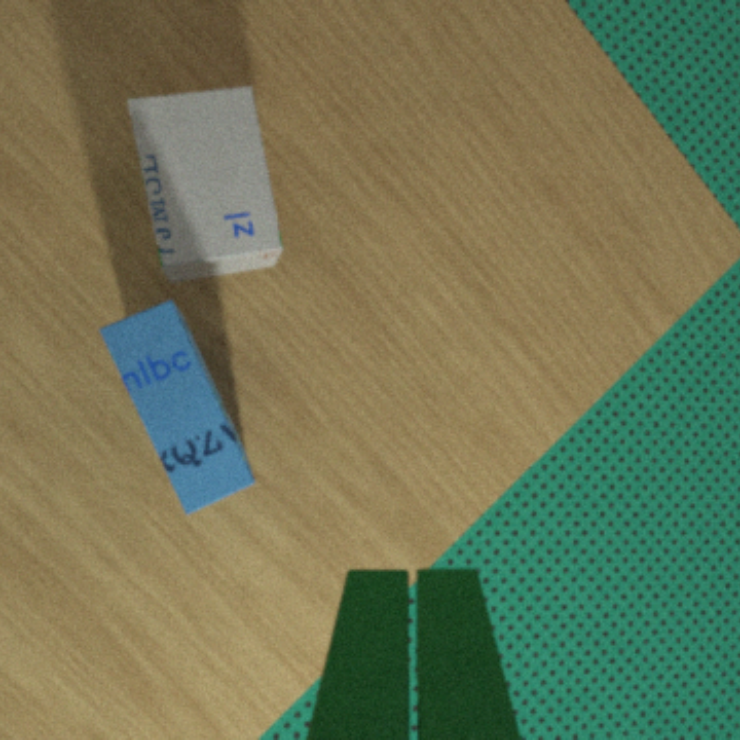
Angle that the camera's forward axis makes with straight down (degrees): 11
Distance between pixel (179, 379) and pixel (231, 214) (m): 0.09
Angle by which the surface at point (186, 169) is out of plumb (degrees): 90
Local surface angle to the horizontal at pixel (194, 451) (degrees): 0
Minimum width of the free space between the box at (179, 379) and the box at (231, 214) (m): 0.02
